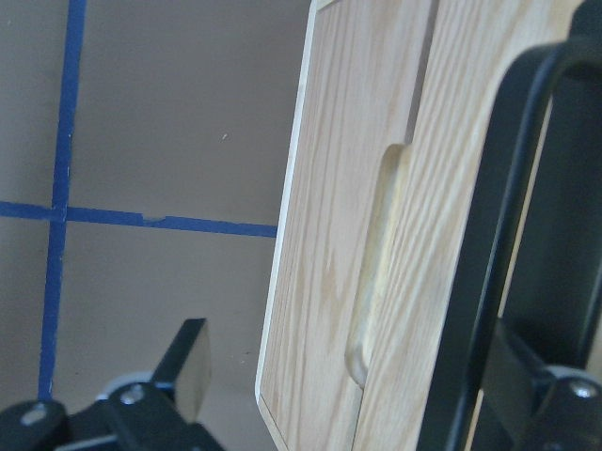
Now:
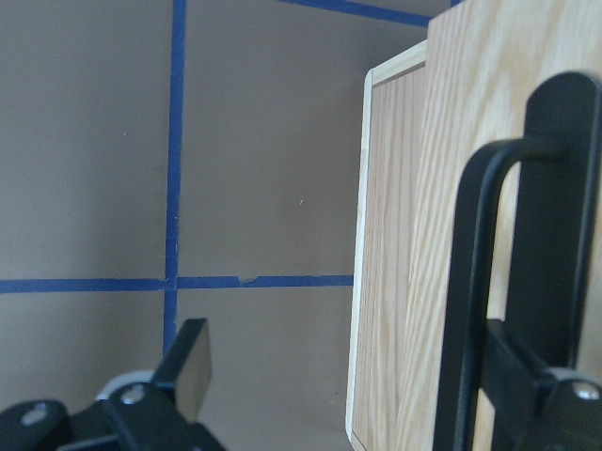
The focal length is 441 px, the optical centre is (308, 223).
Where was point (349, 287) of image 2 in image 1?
[270, 239]
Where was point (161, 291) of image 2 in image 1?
[46, 221]
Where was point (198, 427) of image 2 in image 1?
on the gripper
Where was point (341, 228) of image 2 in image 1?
[268, 173]
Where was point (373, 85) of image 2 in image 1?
[318, 11]
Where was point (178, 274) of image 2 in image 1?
[68, 204]
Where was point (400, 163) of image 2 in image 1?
[334, 99]
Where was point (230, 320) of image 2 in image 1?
[130, 263]
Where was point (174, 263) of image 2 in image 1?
[64, 190]
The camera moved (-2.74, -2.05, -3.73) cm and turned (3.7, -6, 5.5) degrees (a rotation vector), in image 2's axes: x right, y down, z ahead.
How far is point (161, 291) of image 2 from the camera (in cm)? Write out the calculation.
In image 1: (46, 221)
Lens distortion: small
Corrected for the turn = (46, 221) rotated by (-3.7, 6, -5.5) degrees = (106, 271)
Parallax in x = 106 - 161 = -55 px
Pixels from centre = 106 - 308 = -202 px
Depth = (focal length * move right - pixels from centre * move ahead) / parallax = (441 * (-2.74) - (-202) * (-3.73)) / (-55) = (-1208.34 - 753.46) / (-55) = -1961.8 / (-55) = 35.7 cm
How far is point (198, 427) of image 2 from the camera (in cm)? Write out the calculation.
In image 1: it moves with the camera, so can't triangulate
Depth by eye ~ 8.2 cm
